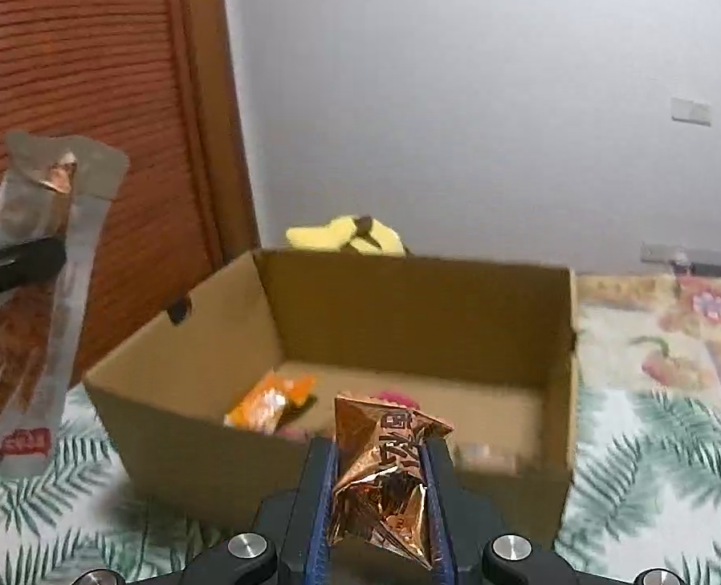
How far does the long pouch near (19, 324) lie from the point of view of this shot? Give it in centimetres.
19.3 cm
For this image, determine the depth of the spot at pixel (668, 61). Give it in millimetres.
1483 mm
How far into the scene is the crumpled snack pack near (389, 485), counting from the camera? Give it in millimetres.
99 mm
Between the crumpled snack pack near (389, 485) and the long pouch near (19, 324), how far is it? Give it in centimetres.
19.4 cm
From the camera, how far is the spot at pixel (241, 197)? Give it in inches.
89.0 in
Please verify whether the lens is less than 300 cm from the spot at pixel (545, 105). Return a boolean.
True
